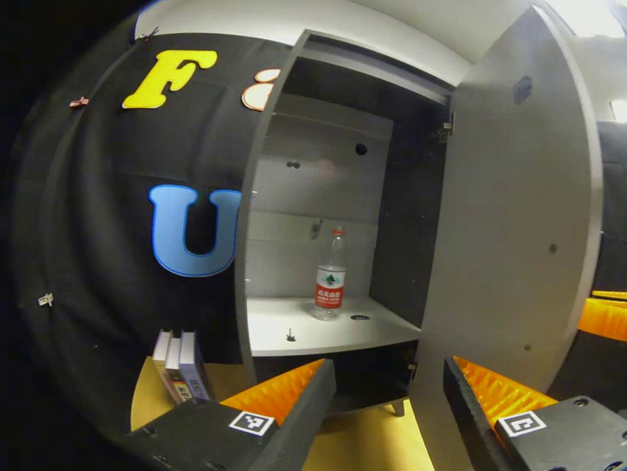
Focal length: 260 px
**Question:** Let me check the distance from the surface at x=392, y=333 to the surface at x=209, y=253. (in centimetres) Number only.
**Answer:** 58.1

**Question:** how far away is the surface at x=358, y=98 from the camera in this shot
(in centimetres) Number only.
**Answer:** 55.7

**Question:** How much farther off is the surface at x=216, y=104 than the surface at x=392, y=333? (in centimetres) Number only.
**Answer:** 24.2

**Question:** Need depth of the surface at x=209, y=253 from the camera. (in centimetres) Number only.
**Answer:** 75.0

**Question:** Depth reading at the surface at x=204, y=256? (in centimetres) Number only.
**Answer:** 74.5

**Question:** depth from camera for the surface at x=178, y=253
(in centimetres) Number only.
**Answer:** 71.6

**Question:** Depth to the surface at x=329, y=161, please. (in centimetres) Number only.
**Answer:** 66.6

